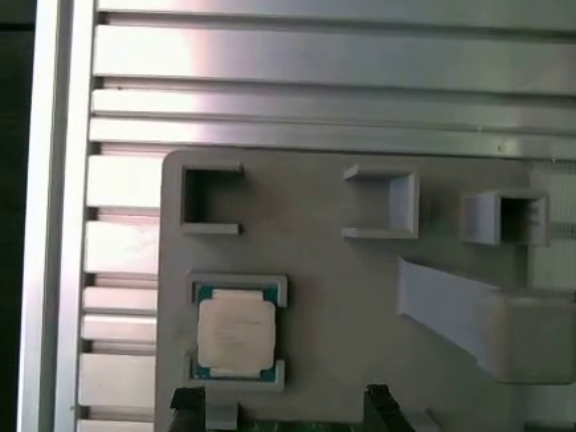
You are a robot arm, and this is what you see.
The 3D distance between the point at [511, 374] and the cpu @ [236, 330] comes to 155 mm.
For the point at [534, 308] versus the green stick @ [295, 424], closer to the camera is the point at [534, 308].
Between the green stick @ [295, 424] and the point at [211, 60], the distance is 220 mm.
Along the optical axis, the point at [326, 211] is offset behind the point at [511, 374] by 136 mm.
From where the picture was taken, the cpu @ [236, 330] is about 293 mm away.
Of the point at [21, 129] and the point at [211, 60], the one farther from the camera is the point at [21, 129].
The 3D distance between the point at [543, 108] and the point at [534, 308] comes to 195 mm.
